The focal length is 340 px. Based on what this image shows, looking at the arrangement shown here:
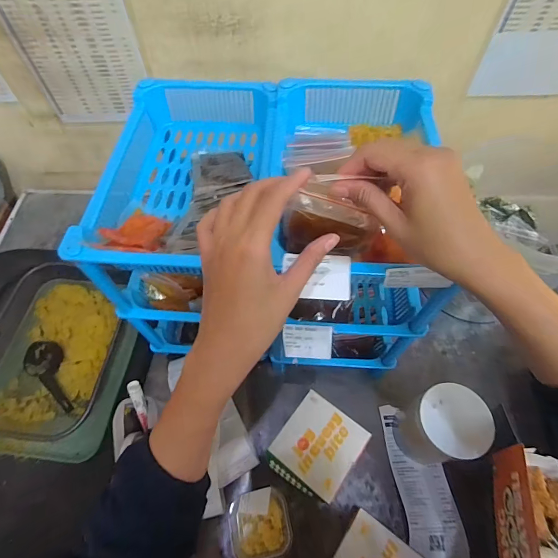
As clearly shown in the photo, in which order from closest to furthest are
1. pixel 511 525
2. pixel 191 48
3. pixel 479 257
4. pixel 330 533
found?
pixel 479 257, pixel 511 525, pixel 330 533, pixel 191 48

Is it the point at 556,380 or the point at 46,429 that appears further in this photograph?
the point at 46,429

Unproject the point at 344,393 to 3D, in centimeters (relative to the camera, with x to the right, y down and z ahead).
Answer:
(11.1, 19.2, 57.8)

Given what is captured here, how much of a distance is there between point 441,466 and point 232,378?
450mm

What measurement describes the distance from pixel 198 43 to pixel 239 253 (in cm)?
56.2

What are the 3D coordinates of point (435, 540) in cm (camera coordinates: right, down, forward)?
(20.8, 34.9, 45.9)

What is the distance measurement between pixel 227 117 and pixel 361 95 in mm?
196

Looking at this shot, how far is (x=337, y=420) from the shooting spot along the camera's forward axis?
50.0 centimetres

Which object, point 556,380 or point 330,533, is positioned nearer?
point 556,380

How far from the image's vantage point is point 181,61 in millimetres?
621

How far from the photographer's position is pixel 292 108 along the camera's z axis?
19.14 inches

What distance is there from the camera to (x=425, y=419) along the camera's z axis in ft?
1.428

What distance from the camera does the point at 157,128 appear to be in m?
0.506

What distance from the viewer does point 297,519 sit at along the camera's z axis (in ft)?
1.616

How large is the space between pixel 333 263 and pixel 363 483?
39.0cm

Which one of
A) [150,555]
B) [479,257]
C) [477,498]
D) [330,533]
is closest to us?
[479,257]

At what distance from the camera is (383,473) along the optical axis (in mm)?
517

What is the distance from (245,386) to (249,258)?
410mm

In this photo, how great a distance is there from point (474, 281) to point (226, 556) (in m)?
0.485

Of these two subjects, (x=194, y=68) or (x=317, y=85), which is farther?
(x=194, y=68)

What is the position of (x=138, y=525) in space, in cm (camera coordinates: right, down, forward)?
(-10.6, 18.5, 25.7)

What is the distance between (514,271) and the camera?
0.756 feet

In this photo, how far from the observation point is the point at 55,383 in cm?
55.7
